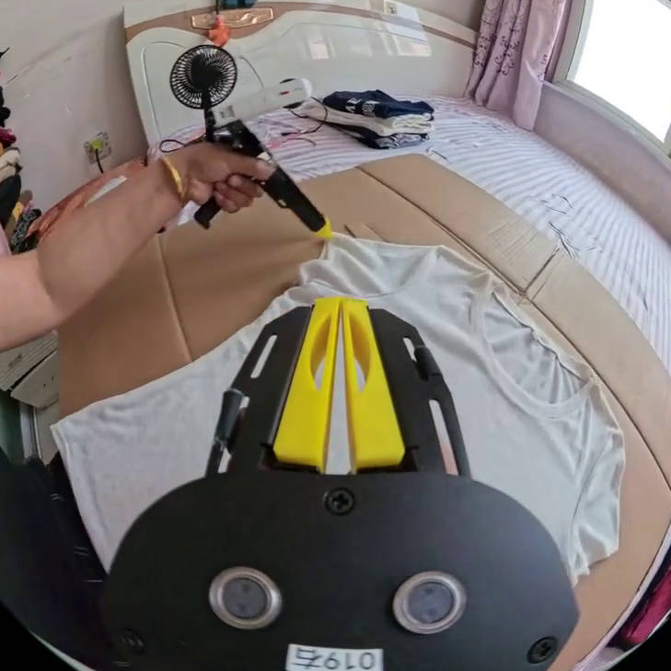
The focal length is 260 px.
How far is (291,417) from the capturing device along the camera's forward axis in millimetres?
72

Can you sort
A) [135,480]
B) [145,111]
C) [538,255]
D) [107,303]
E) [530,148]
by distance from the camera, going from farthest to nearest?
[530,148] > [145,111] > [538,255] > [107,303] > [135,480]

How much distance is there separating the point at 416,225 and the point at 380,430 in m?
0.48

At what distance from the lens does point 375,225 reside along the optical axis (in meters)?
0.45

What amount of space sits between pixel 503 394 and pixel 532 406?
5.2cm

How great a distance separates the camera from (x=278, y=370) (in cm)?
8.4

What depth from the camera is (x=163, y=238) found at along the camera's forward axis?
41.7 cm

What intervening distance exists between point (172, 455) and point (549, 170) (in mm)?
1534

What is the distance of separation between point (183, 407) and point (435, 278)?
40.1cm

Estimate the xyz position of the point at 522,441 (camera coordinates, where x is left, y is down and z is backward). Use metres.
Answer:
(-0.235, 0.142, -0.266)

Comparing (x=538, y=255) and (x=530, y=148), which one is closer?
(x=538, y=255)

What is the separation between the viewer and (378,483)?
52 millimetres

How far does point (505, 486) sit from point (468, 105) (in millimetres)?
1973

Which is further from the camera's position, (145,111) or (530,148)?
(530,148)

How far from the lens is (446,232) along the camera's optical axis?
0.46 meters

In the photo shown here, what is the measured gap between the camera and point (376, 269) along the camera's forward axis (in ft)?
1.28

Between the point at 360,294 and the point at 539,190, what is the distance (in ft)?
2.87

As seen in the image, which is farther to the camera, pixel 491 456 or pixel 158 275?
pixel 158 275

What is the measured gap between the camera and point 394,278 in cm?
38.1

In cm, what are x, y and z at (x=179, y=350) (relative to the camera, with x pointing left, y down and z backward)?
(21.1, 2.5, -31.5)

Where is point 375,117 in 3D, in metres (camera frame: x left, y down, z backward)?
(-0.123, -0.668, -0.611)

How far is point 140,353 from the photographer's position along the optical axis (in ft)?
1.01

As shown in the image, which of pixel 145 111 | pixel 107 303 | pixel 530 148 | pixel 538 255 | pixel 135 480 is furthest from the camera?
pixel 530 148
